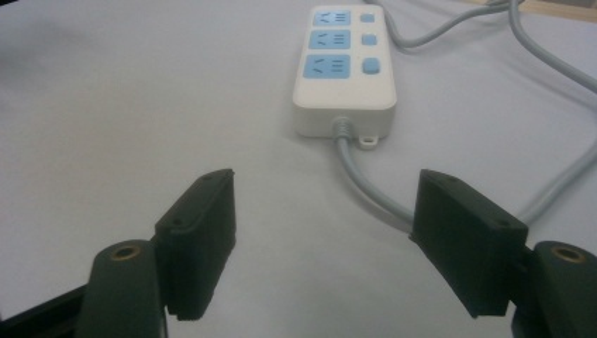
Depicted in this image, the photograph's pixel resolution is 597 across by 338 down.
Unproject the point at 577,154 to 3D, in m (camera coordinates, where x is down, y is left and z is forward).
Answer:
(-0.010, -0.185, 0.201)

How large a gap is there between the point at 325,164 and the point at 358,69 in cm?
7.8

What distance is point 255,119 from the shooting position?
243 millimetres

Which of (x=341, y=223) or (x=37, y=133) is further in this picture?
(x=37, y=133)

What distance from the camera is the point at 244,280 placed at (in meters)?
0.16

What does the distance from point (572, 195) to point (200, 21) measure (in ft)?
1.26

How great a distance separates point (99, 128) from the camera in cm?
24.7

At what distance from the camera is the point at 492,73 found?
263mm

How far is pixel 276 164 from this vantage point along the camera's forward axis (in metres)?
0.21

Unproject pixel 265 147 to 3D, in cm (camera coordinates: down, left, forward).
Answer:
(-1.6, 2.4, 22.2)

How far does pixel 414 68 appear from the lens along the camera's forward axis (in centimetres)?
27.5

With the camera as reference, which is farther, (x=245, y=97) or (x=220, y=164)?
(x=245, y=97)

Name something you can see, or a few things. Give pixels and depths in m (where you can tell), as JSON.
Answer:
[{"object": "power strip", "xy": [345, 66], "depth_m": 0.231}, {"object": "cable", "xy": [366, 190]}]

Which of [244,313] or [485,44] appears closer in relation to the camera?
[244,313]

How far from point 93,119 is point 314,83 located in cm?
18.8

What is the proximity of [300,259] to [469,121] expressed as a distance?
16.4cm

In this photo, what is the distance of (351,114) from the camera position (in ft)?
0.66

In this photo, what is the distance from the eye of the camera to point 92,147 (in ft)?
0.77
